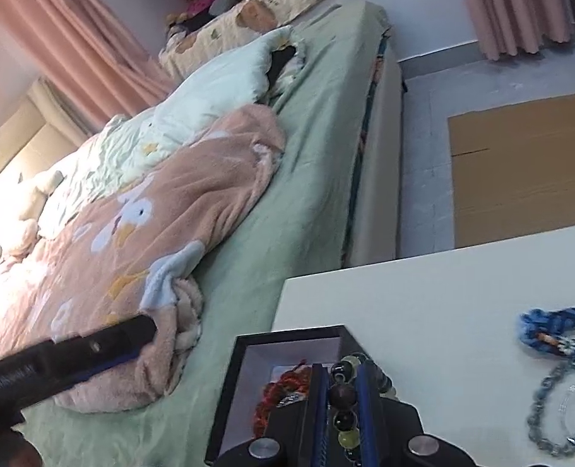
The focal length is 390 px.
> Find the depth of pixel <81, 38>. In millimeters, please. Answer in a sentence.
Measured from the camera, pixel <81, 38> is 1744 millimeters away.
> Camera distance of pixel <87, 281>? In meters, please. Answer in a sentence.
Seen from the camera, pixel <87, 281> lies at a depth of 0.611 meters.
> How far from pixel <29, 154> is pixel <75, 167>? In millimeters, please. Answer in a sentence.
From pixel <75, 167> to pixel <29, 154> it is 928 millimeters.
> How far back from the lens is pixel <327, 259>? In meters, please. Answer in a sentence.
Along the camera's viewing axis, pixel <327, 259> is 0.564 meters out.
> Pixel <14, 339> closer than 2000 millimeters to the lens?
Yep.
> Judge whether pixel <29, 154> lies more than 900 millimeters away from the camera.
Yep.
